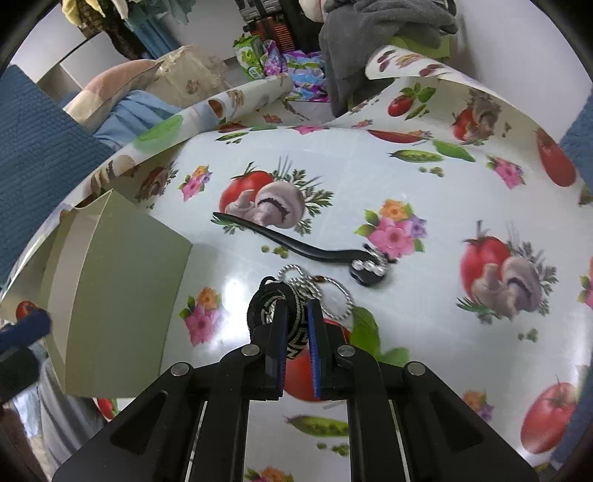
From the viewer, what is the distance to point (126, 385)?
0.138 metres

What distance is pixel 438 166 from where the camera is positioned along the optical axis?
0.177 meters

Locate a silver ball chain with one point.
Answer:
[325,291]

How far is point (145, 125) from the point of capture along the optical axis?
39.7 cm

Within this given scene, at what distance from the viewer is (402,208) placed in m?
0.175

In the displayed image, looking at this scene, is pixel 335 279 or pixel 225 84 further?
pixel 225 84

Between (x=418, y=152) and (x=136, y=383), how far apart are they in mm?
356

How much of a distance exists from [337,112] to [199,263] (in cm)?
76.6

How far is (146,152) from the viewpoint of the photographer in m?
0.276

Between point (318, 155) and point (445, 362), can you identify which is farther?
point (318, 155)

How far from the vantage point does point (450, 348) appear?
12.7cm

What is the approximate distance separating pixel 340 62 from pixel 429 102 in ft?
0.870

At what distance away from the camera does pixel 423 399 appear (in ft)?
0.166

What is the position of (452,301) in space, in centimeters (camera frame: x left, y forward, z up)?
(-12.0, 13.9, -4.1)

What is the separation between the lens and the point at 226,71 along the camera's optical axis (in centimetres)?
60.8

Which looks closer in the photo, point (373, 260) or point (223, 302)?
point (373, 260)

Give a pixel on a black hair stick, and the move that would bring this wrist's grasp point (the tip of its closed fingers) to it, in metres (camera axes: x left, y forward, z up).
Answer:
[299,249], offset (-0.002, 0.047, 0.035)

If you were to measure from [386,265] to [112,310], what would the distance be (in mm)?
221

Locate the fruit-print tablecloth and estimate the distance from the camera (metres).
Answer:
(427, 178), 0.177 metres

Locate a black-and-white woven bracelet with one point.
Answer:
[265,299]

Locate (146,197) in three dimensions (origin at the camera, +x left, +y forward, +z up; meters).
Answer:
(0.245, 0.314, 0.082)
